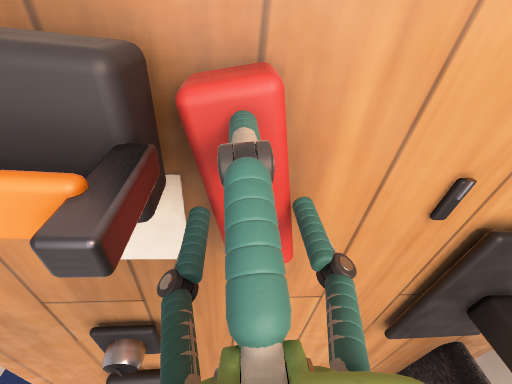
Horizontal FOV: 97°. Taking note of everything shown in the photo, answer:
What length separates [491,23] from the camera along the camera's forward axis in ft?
0.44

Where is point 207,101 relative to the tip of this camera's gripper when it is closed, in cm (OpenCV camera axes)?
(-1.9, -4.4, -2.5)

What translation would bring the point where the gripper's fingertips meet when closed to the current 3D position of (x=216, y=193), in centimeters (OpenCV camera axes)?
(-2.1, -0.1, 0.8)

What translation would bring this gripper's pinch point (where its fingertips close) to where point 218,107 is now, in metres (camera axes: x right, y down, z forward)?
(-0.014, -0.042, -0.024)

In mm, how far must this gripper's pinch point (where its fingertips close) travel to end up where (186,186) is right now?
80

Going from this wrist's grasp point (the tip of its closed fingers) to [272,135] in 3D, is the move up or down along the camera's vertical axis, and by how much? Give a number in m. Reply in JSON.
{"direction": "up", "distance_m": 0.031}

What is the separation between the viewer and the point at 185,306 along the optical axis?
102 mm

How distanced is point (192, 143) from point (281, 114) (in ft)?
0.16

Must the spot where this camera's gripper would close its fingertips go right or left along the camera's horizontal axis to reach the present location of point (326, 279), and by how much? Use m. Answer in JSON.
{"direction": "right", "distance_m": 0.038}

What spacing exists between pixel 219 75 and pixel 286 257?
140 millimetres

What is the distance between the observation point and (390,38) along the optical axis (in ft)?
0.45

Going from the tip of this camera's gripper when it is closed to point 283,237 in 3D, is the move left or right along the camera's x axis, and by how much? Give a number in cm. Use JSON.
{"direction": "right", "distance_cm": 2.4}

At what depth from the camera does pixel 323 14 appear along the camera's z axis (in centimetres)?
12.6

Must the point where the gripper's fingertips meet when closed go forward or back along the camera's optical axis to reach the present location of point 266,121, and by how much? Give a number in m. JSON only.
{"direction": "back", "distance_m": 0.018}

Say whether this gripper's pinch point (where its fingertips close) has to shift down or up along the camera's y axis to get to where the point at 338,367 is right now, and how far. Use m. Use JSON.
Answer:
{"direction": "down", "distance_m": 0.059}

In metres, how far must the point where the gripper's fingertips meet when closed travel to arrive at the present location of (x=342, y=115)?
0.09

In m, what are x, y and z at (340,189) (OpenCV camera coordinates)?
(0.076, -0.002, 0.205)

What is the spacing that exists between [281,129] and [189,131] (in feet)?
0.16

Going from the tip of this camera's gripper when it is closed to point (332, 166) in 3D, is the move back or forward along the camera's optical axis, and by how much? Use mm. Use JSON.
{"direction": "forward", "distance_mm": 56}

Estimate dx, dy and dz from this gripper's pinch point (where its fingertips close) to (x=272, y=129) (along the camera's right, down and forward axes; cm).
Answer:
(1.2, -3.4, -1.5)
